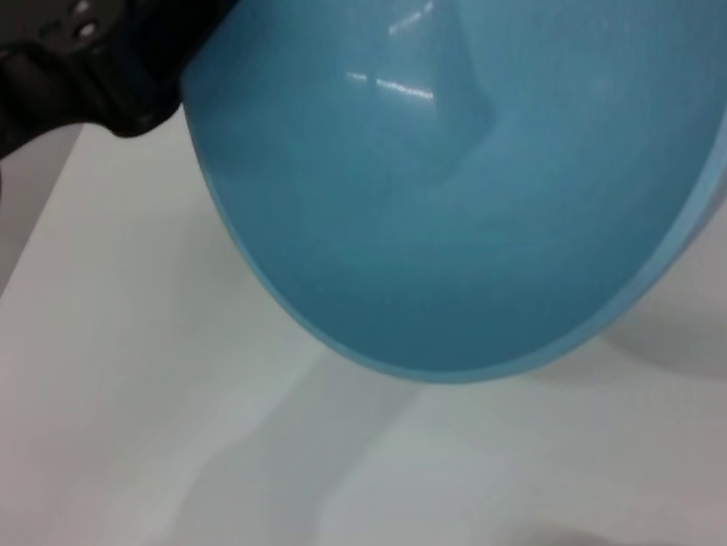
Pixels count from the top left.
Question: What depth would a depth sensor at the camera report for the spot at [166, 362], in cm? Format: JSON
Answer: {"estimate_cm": 51.0}

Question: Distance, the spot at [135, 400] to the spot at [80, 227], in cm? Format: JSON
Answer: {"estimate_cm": 19.4}

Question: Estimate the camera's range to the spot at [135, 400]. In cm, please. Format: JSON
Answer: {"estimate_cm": 51.7}

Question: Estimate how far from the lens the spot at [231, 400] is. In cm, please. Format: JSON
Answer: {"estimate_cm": 45.2}

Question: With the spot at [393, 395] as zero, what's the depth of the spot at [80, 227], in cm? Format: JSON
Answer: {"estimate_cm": 27.4}

